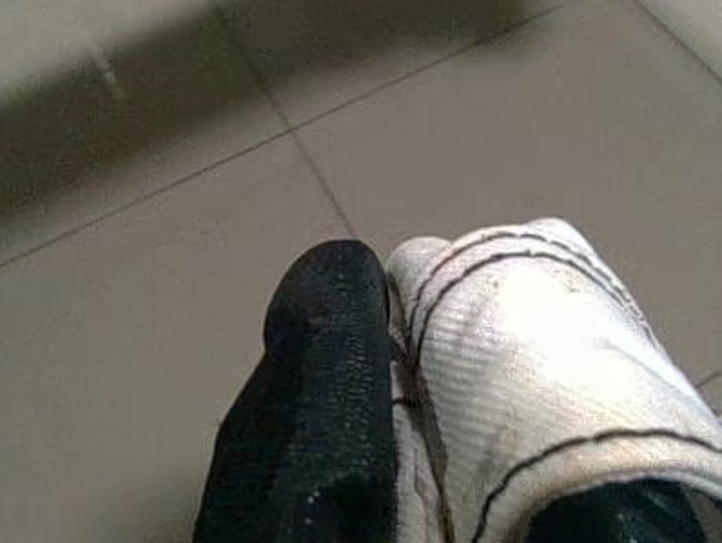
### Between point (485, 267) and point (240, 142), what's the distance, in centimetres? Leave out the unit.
91.0

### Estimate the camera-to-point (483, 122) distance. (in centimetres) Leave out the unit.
94.1

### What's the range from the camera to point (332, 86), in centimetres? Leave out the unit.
98.5

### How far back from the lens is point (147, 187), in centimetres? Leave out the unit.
93.6

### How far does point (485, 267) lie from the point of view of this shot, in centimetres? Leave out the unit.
8.1

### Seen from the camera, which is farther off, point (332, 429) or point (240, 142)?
point (240, 142)

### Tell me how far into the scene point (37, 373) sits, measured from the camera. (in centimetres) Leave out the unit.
85.6

